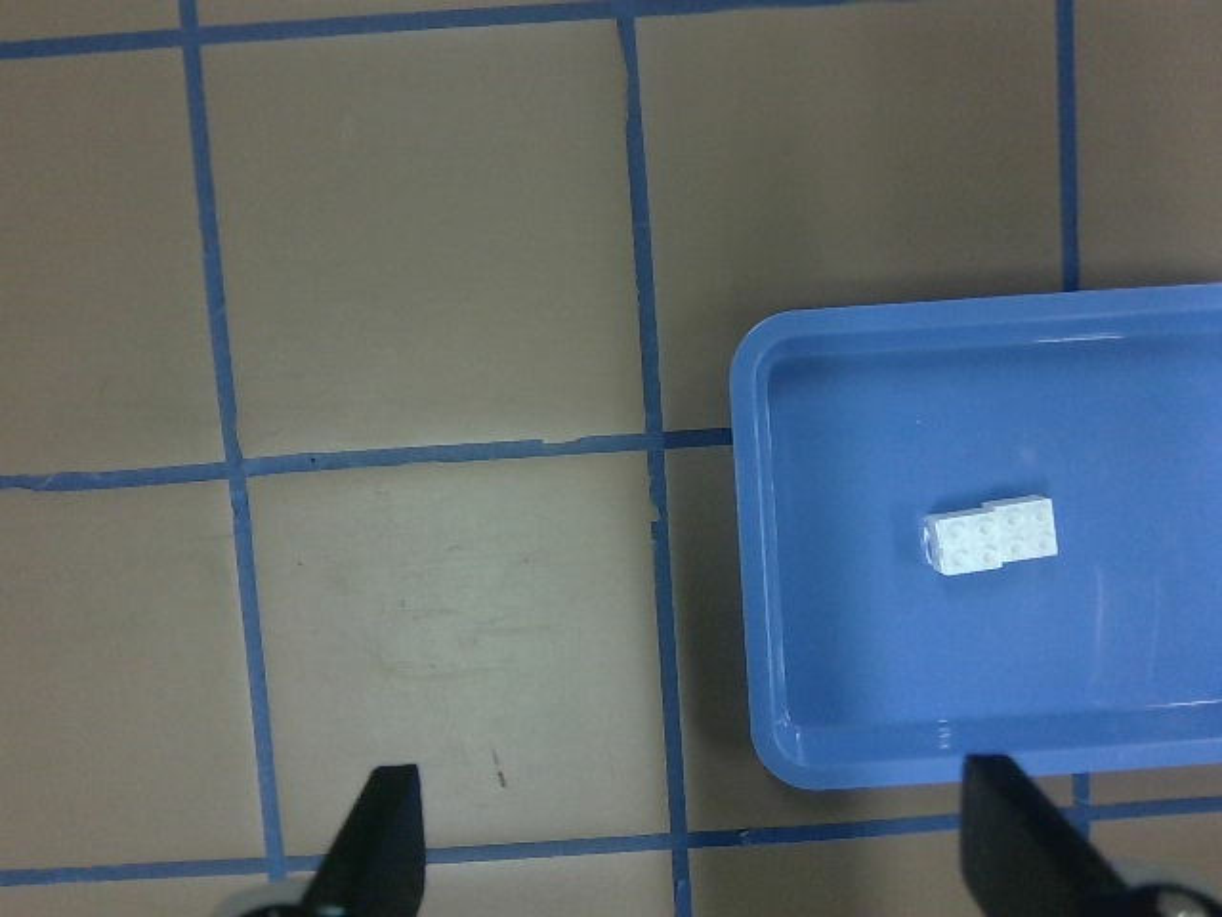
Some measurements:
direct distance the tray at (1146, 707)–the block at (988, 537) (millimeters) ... 151
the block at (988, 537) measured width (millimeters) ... 36
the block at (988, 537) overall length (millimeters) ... 69
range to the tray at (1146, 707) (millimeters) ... 521
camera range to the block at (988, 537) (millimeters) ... 492
